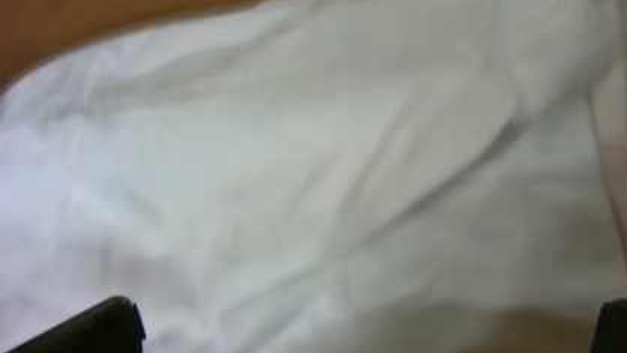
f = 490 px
- depth of the spot at (350, 284)
Use a full sentence.
- Measured from the camera, the spot at (350, 284) is 21.8 cm away.
- depth of the spot at (116, 208)
Use a full sentence.
- Measured from the camera, the spot at (116, 208) is 27.9 cm away.
- depth of the spot at (521, 286)
Use a full sentence.
- Measured from the camera, the spot at (521, 286) is 18.1 cm away.
- depth of the spot at (495, 174)
Use a full sentence.
- Measured from the camera, the spot at (495, 174) is 18.2 cm away.
- depth of the spot at (326, 185)
Use a full sentence.
- Measured from the camera, the spot at (326, 185) is 22.2 cm away.
